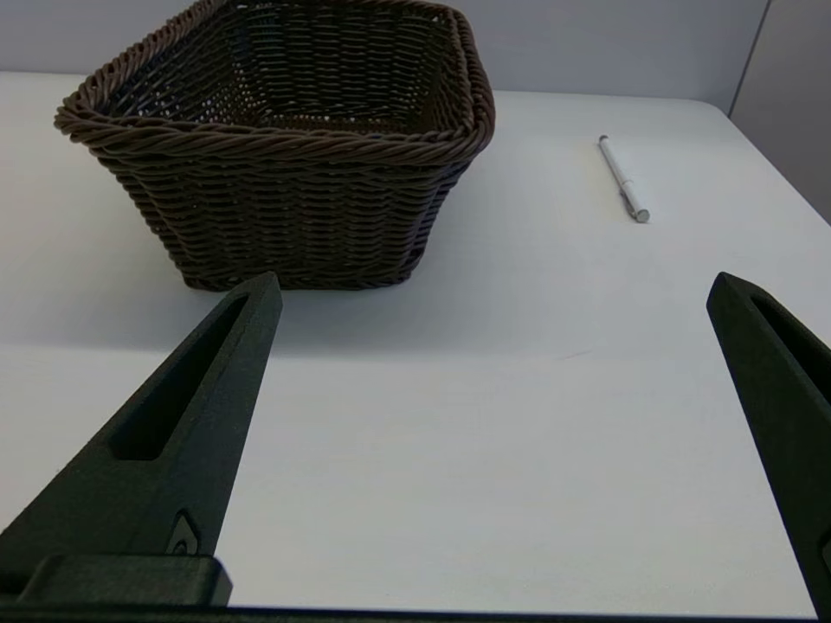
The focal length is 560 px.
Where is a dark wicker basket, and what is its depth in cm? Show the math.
Pixel: (284, 187)
Opposite edges: (86, 144), (486, 144)
Size in the image = 486 - 86 = 400 px
True size ≈ 17.5 cm
Distance = focal length × true size / size in the image = 560 × 17.5 / 400 = 24.5 cm
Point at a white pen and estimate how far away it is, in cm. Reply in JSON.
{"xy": [637, 213], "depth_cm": 41.1}
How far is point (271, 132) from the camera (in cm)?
24.7
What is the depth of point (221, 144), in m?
0.240
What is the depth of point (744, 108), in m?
0.605
